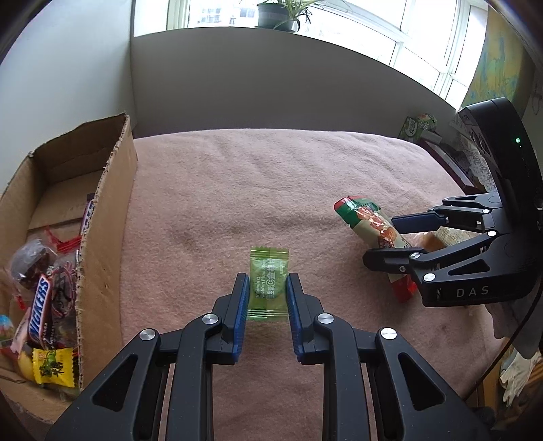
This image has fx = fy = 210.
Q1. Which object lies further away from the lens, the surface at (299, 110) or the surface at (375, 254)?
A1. surface at (299, 110)

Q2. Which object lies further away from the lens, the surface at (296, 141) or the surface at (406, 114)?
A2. surface at (406, 114)

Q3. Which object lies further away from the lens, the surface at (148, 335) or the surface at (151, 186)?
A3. surface at (151, 186)

